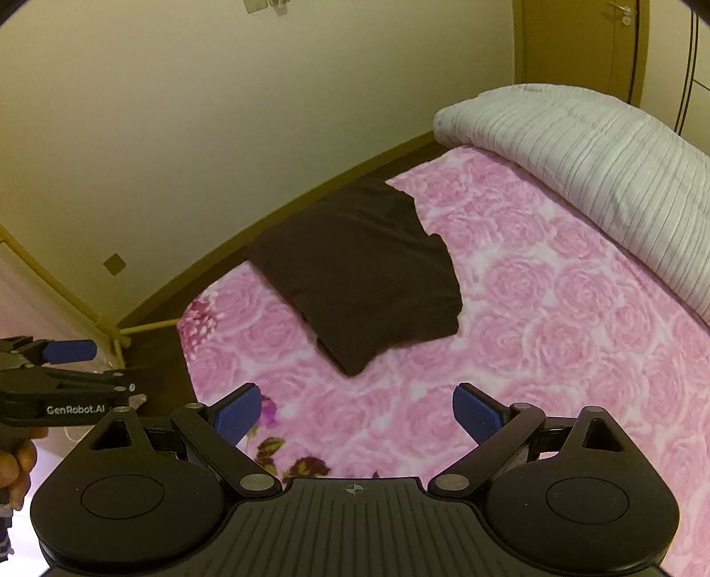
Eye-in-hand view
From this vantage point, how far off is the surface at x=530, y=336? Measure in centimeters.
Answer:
43.0cm
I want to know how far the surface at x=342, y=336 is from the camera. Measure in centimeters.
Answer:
44.8cm
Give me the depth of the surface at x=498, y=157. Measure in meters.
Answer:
0.626m
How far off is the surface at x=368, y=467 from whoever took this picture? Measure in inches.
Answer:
14.8in
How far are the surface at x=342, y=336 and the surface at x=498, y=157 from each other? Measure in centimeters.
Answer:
52.8cm
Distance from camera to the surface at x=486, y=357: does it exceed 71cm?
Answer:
no
